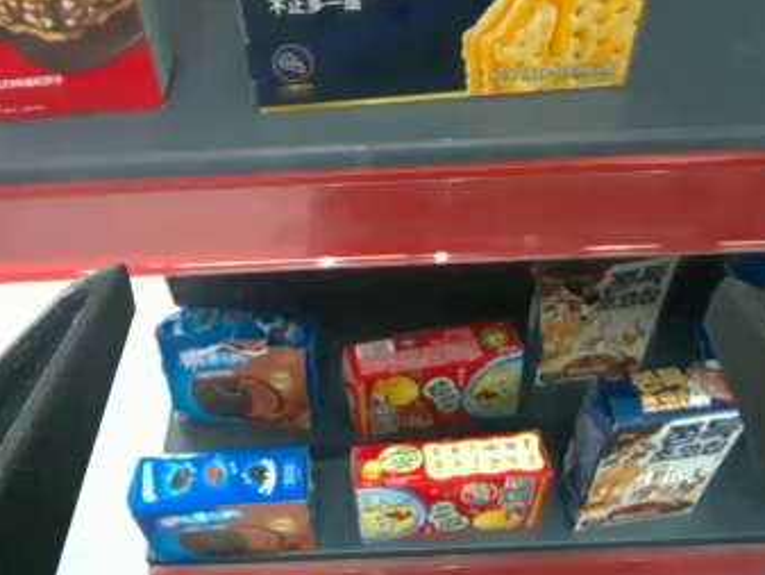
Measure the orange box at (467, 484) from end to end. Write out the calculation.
Real size ≈ 14.7 cm
Edge pixels: (356, 495), (551, 477)
Apparent size = √((551 - 356)² + (495 - 477)²) = 196 px
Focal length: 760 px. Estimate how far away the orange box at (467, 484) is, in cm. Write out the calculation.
Depth = focal length · real size / apparent size = 760 · 14.7 / 196 = 57.0 cm
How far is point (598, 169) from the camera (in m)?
0.299
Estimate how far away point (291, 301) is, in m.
0.671
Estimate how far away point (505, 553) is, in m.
0.604
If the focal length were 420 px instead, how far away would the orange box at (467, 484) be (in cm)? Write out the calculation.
Depth = focal length · real size / apparent size = 420 · 14.7 / 196 = 31.5 cm
